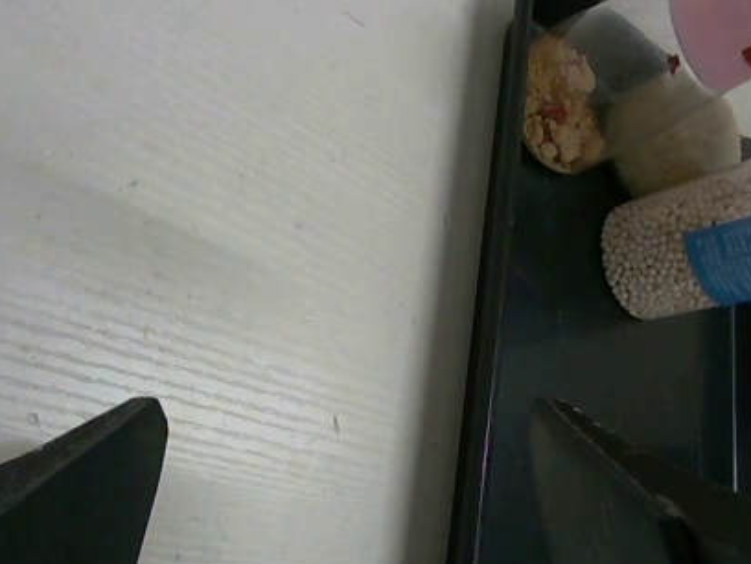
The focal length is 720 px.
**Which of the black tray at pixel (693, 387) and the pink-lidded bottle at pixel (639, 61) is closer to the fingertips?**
the pink-lidded bottle

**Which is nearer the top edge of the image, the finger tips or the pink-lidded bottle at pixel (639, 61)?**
the pink-lidded bottle at pixel (639, 61)

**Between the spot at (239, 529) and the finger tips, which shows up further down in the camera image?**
the spot at (239, 529)

